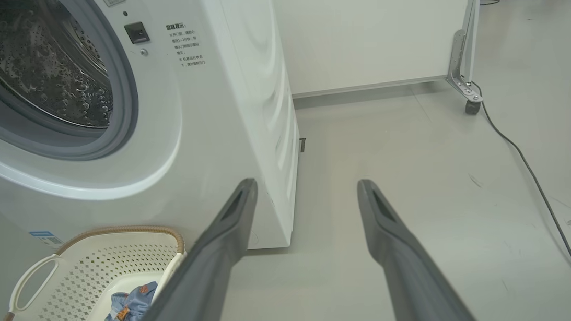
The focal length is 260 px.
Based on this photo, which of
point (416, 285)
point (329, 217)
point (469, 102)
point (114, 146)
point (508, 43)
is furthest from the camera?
point (508, 43)

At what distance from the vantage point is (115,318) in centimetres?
42.9

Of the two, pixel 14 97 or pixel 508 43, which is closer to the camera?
pixel 14 97

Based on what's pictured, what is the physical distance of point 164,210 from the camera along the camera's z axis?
48.7cm

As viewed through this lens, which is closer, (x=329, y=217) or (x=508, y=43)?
(x=329, y=217)

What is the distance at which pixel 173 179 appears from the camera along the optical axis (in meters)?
0.43

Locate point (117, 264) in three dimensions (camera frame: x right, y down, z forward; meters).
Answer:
(-0.385, 0.238, 0.575)

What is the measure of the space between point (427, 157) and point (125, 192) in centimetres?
74.9

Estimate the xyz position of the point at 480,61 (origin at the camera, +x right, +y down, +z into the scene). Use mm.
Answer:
(913, -467, 1188)

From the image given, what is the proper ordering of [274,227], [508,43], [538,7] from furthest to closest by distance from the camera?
[538,7], [508,43], [274,227]

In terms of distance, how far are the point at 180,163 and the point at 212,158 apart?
0.05 meters

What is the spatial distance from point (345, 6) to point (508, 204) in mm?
714

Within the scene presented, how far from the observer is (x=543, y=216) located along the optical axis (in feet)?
1.65

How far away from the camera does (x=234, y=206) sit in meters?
0.10

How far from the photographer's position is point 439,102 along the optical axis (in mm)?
963

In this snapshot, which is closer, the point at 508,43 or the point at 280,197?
the point at 280,197

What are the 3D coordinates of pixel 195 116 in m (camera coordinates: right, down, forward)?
(-0.123, -0.060, 0.361)

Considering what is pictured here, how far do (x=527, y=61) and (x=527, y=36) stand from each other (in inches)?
15.89

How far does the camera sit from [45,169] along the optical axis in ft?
1.54

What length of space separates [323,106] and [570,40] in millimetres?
1288

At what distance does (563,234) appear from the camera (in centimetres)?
46.2

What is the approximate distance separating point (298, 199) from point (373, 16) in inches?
24.62

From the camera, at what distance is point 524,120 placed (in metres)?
0.77
